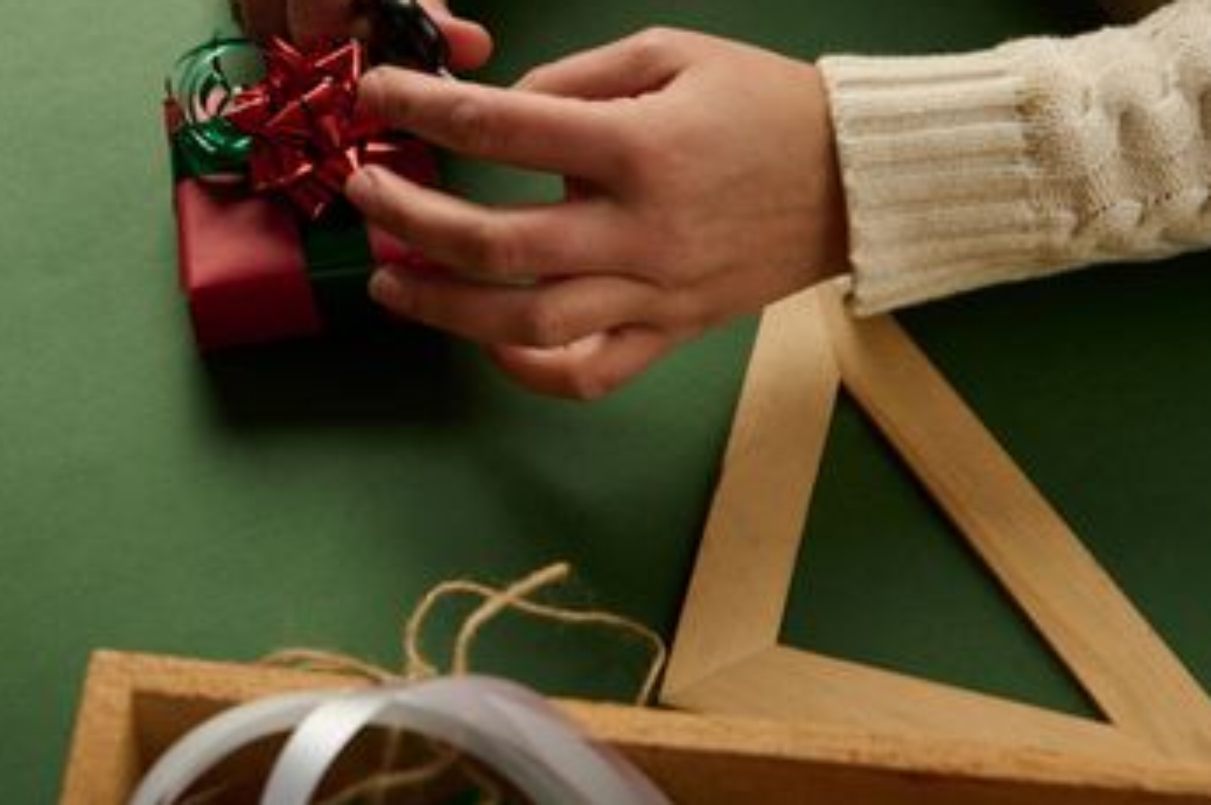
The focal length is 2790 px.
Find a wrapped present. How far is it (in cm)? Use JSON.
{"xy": [278, 190], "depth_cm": 97.2}
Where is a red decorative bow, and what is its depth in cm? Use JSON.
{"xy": [309, 124], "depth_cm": 96.1}
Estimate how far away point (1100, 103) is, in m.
0.927
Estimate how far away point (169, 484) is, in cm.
95.3
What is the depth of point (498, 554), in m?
0.928
